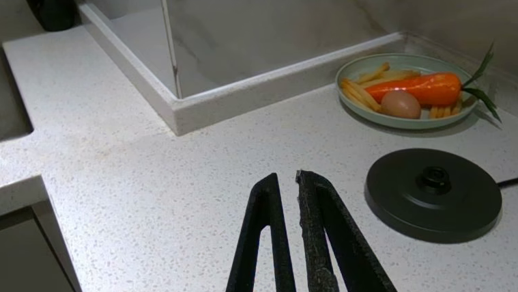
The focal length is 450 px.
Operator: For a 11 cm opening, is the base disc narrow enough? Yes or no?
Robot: No
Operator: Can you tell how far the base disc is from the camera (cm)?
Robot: 45.4 cm
